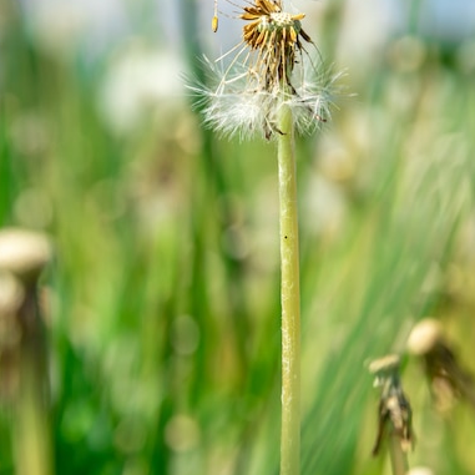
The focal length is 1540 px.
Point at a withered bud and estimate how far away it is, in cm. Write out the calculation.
Pixel: (392, 403)
Edge pixels: (384, 357), (402, 449)
Size in the image = sqrt((402 - 384)^2 + (449 - 357)^2) = 94 px
Physical size ≈ 2.0 cm
Depth = focal length * physical size / size in the image = 1540 * 2.0 / 94 = 32.8 cm
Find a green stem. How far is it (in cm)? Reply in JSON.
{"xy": [34, 459], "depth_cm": 33.7}
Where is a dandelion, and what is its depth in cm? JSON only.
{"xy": [269, 109], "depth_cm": 31.3}
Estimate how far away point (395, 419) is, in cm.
32.7
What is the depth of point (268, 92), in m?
0.30
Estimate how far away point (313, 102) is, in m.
0.32
